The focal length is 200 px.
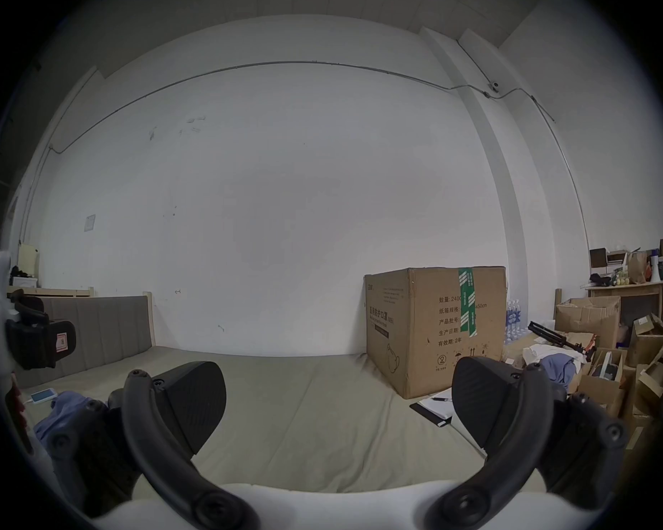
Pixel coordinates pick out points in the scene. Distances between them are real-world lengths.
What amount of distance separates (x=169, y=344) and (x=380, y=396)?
139.7cm

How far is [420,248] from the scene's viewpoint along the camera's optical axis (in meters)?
1.33

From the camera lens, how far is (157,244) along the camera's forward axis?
44.59 inches

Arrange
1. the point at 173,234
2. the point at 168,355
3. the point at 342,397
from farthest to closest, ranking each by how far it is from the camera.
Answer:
1. the point at 173,234
2. the point at 168,355
3. the point at 342,397

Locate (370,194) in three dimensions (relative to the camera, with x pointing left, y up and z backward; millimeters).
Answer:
(-266, 487, -1331)

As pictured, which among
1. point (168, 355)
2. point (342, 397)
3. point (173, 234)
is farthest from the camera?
point (173, 234)

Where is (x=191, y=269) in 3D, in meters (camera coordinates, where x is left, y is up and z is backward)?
(0.932, -0.027, -1.156)

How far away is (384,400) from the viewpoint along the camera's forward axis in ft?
2.05

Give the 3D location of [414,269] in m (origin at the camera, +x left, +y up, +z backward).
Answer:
(-0.289, -0.017, -0.670)

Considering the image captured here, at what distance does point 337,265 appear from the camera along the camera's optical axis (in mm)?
1264

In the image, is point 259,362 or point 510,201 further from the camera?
point 510,201

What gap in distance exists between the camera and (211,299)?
1.15 metres

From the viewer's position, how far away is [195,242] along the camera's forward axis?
1.18 m

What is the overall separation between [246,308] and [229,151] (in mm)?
1152

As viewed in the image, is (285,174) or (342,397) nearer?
(342,397)

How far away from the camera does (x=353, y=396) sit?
0.67 meters

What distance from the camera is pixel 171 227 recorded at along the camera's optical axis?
115.9 centimetres

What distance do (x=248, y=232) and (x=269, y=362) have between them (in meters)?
0.80

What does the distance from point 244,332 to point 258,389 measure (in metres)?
0.52

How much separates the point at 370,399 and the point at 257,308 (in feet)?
2.76

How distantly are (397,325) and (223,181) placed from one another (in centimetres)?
140.2

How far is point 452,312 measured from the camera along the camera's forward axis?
0.67 meters

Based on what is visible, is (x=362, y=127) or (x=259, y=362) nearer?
(x=259, y=362)
